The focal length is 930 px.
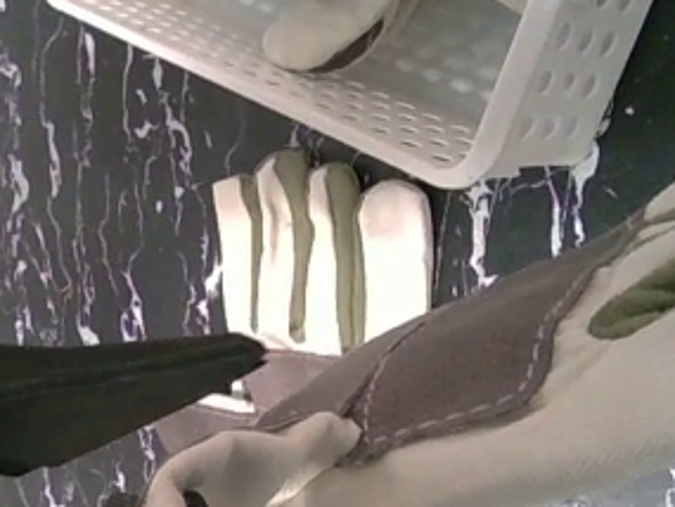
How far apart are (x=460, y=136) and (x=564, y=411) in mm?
234

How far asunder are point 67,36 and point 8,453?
47.3cm

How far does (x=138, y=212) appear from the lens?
580mm

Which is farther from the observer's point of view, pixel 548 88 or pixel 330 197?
pixel 330 197

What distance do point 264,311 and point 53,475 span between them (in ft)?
0.944

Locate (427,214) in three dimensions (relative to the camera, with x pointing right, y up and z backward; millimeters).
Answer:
(38, 16, -425)

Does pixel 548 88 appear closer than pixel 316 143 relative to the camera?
Yes

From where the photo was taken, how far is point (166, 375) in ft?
0.668

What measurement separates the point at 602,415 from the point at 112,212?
484 mm

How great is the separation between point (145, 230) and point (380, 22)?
0.761 ft

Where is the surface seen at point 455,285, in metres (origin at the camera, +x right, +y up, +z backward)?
(0.050, -0.015, -0.422)

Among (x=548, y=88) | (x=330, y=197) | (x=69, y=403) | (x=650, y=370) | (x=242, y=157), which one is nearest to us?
(x=650, y=370)

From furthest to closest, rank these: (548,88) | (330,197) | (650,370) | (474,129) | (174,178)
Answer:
(174,178), (330,197), (474,129), (548,88), (650,370)

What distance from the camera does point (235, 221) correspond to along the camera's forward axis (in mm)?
502

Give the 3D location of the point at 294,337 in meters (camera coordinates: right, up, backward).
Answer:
(-0.022, -0.043, -0.477)

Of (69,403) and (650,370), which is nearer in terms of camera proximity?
(650,370)

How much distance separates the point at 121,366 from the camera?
200mm

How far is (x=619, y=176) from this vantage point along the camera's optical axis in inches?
14.66

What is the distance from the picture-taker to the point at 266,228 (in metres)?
0.484

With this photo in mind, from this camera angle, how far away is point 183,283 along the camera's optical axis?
55.2cm

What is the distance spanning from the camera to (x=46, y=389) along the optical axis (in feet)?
0.640

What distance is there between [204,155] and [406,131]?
19.2 cm

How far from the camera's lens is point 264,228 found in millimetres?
487
